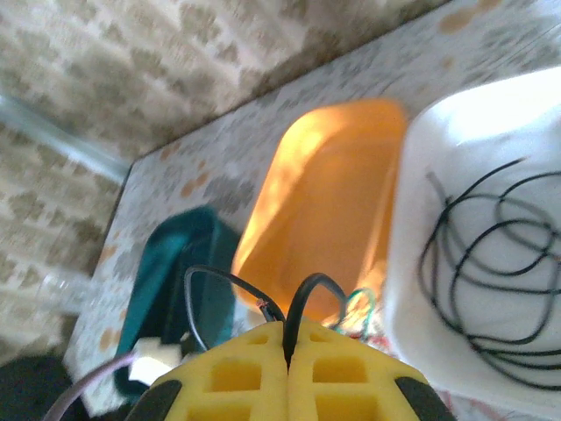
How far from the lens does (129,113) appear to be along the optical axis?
73.9 centimetres

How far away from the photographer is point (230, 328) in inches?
16.98

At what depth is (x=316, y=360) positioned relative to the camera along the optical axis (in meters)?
0.070

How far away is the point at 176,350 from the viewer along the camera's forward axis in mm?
237

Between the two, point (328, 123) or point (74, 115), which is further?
point (74, 115)

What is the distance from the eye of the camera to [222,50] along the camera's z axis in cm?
57.1

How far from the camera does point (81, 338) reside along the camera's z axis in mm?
659

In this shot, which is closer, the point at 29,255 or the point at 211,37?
the point at 211,37

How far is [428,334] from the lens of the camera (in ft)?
0.959

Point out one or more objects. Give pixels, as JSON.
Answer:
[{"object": "black cable", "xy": [301, 296]}]

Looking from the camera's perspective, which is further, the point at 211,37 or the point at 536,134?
the point at 211,37

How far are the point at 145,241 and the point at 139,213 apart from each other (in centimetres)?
9.3

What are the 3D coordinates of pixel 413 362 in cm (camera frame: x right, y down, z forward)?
(9.1, 10.7, 23.8)

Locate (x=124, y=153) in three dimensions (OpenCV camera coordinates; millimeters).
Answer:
(-407, -147, 876)

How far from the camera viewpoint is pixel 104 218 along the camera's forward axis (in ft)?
2.868

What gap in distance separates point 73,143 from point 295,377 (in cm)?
93.7

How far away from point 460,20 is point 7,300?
919 millimetres

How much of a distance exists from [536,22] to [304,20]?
0.293m
